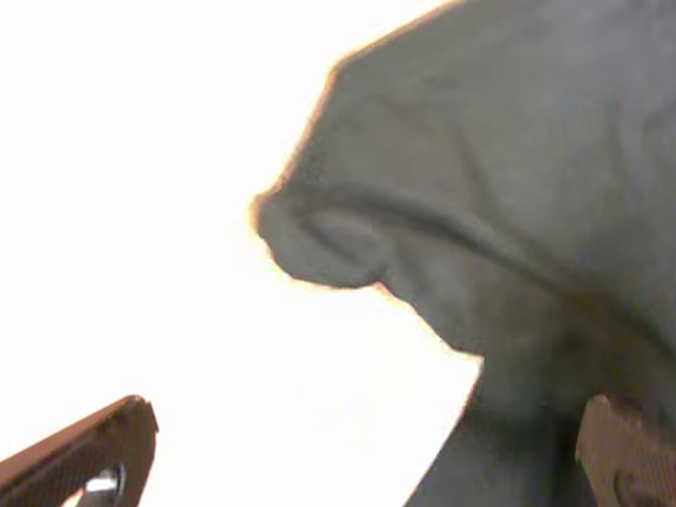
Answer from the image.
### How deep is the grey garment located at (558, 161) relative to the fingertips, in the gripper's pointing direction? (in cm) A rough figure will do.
Around 10 centimetres to go.

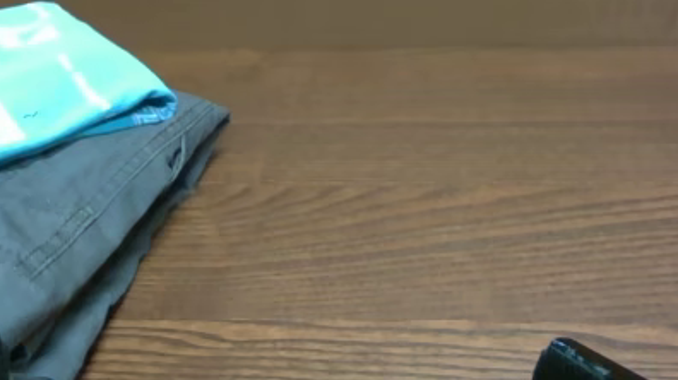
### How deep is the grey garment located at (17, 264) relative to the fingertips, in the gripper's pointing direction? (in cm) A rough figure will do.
Around 13 centimetres to go.

